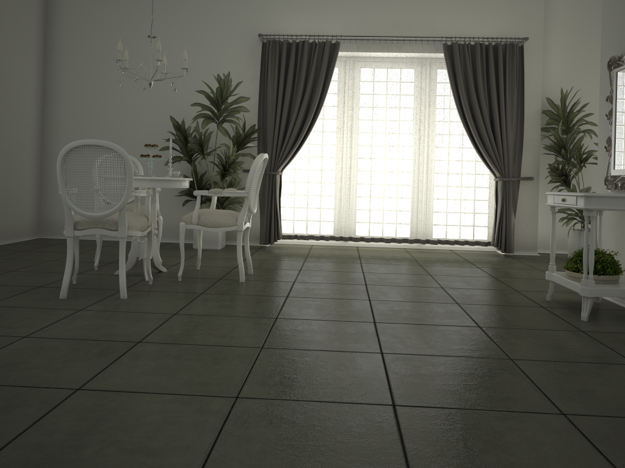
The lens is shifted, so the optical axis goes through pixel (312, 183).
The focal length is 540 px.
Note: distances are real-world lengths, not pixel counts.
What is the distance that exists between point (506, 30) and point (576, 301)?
3.96 metres

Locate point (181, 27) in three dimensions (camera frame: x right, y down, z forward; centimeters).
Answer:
(-169, -202, 697)

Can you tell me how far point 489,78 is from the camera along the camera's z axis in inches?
256

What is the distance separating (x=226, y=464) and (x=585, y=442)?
1149 millimetres

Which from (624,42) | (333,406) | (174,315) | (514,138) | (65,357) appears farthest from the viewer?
(514,138)

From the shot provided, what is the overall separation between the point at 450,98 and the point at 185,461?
587 cm

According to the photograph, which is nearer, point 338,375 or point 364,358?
point 338,375

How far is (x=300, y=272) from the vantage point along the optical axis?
16.2ft

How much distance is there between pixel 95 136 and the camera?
277 inches

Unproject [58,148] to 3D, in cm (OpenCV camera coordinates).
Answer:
(-332, -45, 706)

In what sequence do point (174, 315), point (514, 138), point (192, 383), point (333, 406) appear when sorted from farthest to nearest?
point (514, 138)
point (174, 315)
point (192, 383)
point (333, 406)

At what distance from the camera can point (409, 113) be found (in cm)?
677

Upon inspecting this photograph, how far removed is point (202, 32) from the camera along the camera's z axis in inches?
274

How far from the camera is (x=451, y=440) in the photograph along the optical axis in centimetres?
173

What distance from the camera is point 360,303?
3707 millimetres

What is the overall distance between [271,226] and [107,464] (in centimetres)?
510

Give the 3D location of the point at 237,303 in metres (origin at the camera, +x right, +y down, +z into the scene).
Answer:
(-0.50, 0.80, 3.60)

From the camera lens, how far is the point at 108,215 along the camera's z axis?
11.8ft

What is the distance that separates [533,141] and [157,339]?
18.0 feet

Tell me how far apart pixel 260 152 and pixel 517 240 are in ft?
11.1

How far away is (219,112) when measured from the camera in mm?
6200

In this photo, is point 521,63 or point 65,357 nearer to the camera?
point 65,357

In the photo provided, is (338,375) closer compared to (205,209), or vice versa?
(338,375)
